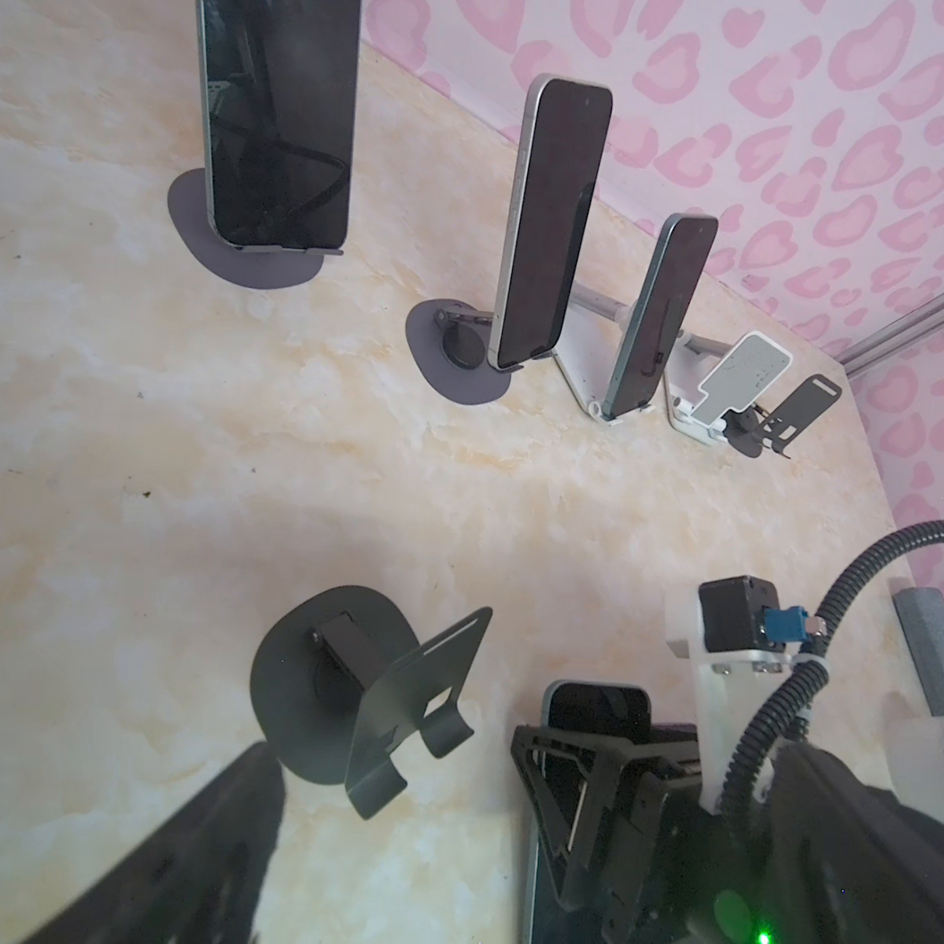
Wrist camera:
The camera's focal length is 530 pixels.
Q: How far ahead along the tool axis is the grey round stand at (255,270) from the TCP? Answer in a sentence.
A: The approach-axis offset between the TCP and the grey round stand at (255,270) is 27.4 cm.
Q: need to line up on the grey round stand at (255,270), how much each way
Answer in a sentence.
A: The planar move that aligns the end effector with the grey round stand at (255,270) is 16.5 cm to the left and 4.5 cm up.
Q: For the white stand at (716,375), what's the left/right correction for the gripper? Answer in a sentence.
A: The lateral move that lines the hand up with the white stand at (716,375) is 17.1 cm to the right.
Q: Given the gripper's current pointing direction, how far ahead of the fingertips is the white stand at (716,375)? Answer in a sentence.
A: To be level with the white stand at (716,375), the gripper must still advance 40.4 cm.
